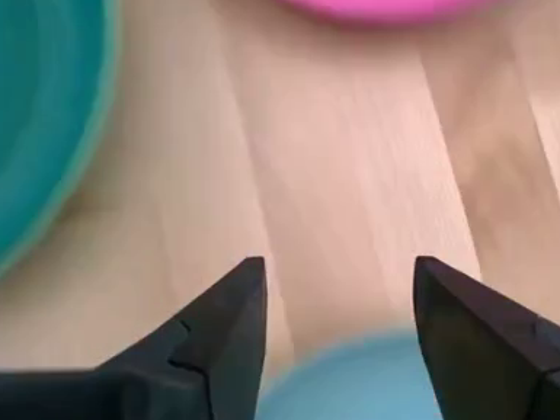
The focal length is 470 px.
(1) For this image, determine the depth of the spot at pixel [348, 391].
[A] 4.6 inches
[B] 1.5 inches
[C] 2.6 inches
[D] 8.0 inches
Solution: D
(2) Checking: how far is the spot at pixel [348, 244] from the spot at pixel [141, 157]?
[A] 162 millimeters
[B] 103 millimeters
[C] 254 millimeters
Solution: B
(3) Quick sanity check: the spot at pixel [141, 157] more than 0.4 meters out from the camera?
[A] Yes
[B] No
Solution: B
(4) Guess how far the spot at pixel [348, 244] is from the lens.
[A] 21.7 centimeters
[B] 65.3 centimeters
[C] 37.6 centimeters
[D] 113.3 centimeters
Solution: A
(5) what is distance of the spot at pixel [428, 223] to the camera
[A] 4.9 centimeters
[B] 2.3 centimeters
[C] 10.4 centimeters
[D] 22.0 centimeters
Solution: D
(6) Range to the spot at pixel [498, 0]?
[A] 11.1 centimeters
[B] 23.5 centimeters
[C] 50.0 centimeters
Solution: B
